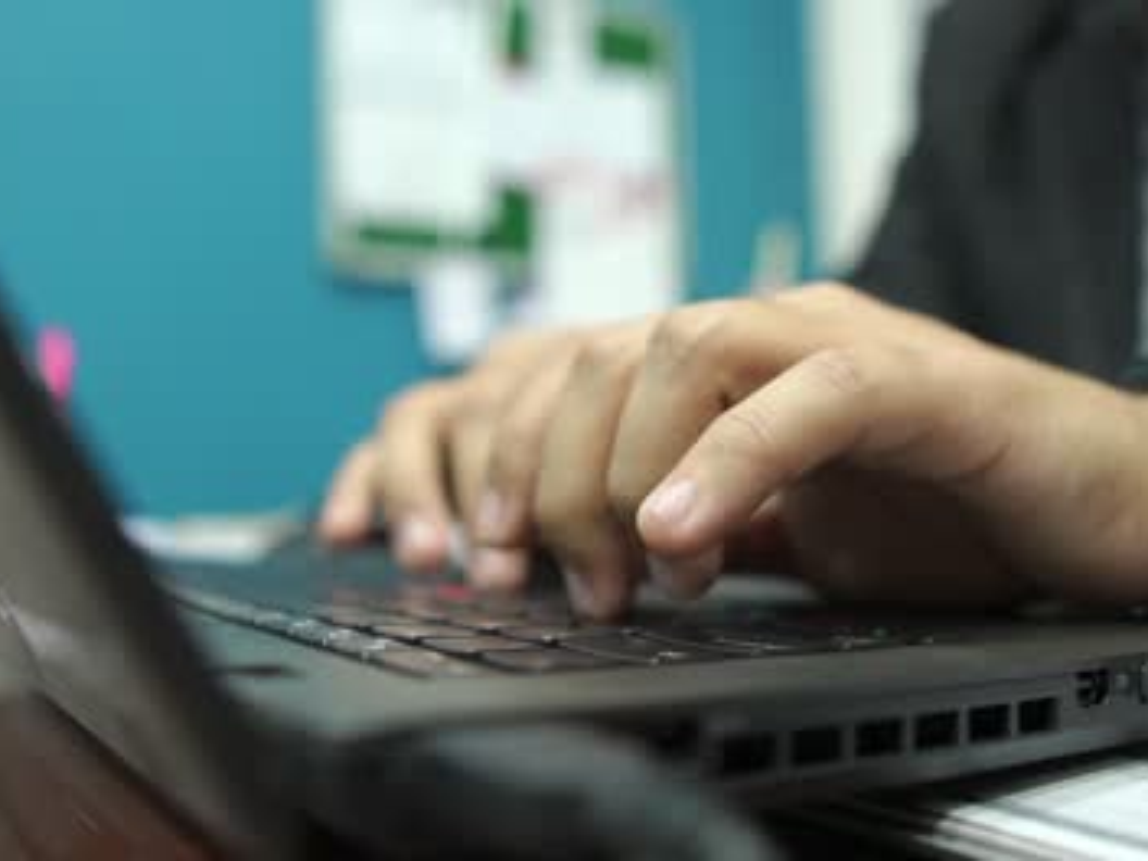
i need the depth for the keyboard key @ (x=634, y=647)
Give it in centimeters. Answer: about 37.6 cm
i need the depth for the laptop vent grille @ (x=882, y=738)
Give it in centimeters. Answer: about 33.3 cm
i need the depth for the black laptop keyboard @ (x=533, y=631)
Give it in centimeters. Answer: about 40.5 cm
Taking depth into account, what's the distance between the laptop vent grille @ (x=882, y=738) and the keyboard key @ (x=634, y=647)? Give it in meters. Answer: about 0.063 m
